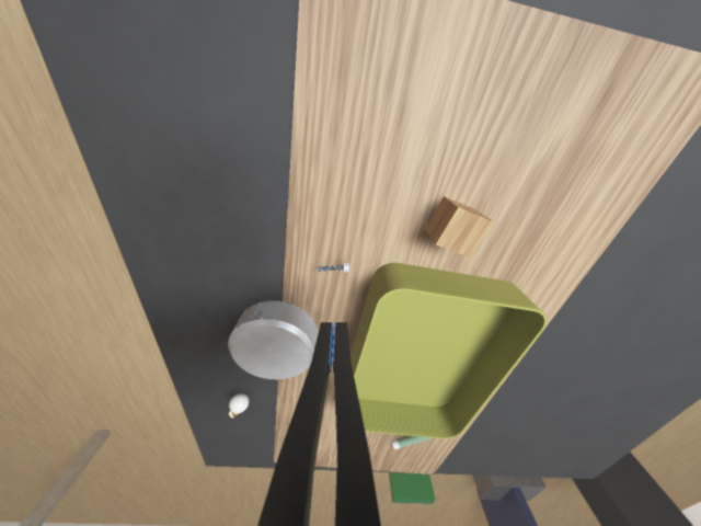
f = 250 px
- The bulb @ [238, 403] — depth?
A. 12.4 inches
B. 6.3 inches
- A
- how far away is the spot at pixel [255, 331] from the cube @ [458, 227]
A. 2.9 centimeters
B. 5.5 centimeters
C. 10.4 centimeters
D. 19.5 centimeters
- D
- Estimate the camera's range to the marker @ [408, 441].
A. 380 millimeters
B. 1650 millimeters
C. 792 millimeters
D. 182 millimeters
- A
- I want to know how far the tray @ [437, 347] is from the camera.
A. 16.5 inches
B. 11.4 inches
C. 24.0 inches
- B
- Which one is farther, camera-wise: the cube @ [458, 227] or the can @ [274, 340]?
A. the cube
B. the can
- B
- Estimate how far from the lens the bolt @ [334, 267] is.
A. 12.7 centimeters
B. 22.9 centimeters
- B
